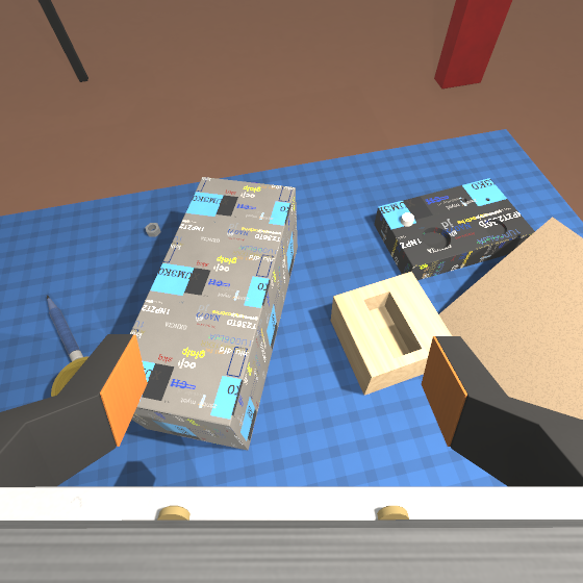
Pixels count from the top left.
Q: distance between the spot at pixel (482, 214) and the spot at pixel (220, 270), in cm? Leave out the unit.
31
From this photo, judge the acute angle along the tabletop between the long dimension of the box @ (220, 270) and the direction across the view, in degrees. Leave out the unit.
79
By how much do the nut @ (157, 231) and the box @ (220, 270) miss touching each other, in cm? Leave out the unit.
8
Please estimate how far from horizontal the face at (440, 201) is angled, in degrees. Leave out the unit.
0
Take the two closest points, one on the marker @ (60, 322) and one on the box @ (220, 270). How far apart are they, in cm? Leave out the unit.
9
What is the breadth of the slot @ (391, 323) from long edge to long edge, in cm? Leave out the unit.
3
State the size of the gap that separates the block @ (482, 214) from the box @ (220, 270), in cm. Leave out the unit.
10
